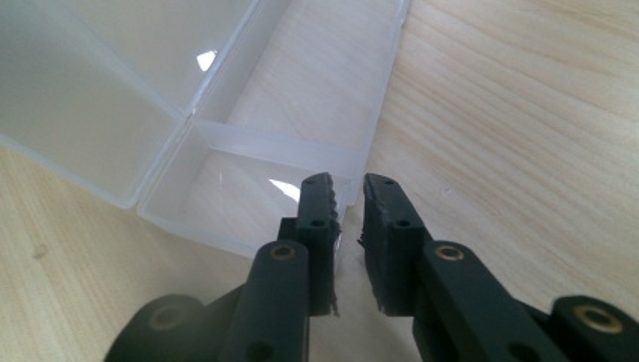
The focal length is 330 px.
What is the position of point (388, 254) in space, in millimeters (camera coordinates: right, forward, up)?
(16, 75, -17)

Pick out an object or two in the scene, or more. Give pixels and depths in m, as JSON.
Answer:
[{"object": "thin box wall", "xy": [347, 199], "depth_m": 0.116}]

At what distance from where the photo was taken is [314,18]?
186mm

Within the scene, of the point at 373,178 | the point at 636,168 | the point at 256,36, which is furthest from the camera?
the point at 256,36

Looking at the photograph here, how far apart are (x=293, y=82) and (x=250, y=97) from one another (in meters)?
0.022

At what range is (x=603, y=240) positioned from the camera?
114 mm

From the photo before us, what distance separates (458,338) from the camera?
5.3 centimetres

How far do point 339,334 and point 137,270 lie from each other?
0.080 meters

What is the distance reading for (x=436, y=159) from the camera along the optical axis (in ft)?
0.445

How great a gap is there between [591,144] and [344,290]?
11.9cm

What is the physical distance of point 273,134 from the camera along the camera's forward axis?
13.3 centimetres

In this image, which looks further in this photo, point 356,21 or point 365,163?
point 356,21

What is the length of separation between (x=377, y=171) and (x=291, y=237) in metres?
0.058

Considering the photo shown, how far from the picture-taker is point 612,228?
0.380 feet

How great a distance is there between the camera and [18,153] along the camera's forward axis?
157mm

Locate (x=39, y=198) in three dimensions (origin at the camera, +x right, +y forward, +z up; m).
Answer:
(-0.125, 0.145, -0.008)

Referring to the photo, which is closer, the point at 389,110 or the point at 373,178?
the point at 373,178

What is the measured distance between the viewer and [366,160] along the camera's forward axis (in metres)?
0.129
